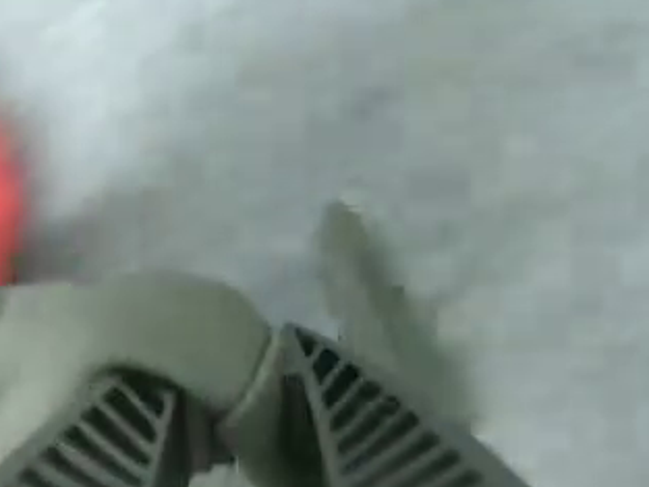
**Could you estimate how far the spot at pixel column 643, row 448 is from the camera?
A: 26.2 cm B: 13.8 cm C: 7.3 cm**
A

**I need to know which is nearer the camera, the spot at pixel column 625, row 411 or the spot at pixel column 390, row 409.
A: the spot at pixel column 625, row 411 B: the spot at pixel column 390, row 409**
B

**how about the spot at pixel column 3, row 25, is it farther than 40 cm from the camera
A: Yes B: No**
B

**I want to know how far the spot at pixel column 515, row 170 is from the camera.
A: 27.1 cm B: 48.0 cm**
A

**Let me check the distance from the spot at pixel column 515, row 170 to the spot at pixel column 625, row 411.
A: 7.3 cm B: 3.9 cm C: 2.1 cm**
A

